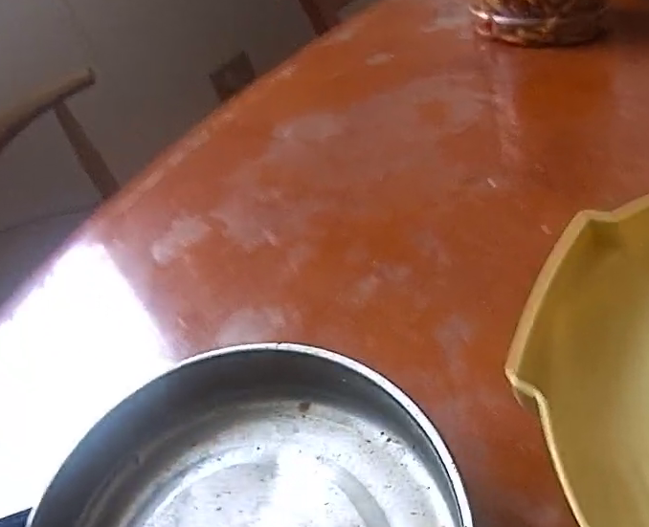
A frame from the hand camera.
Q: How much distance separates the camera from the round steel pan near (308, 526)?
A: It's roughly 14.6 cm from the lens.
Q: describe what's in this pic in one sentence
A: A round metal pan and a yellow dish with a wavy, angular rim sit on a glossy reddish-brown table with worn patches, with part of a patterned container at the top and a wooden chair in the dim background.
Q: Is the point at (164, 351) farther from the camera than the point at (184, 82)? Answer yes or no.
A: No.
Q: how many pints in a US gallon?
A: There are 8 pints in a US gallon.
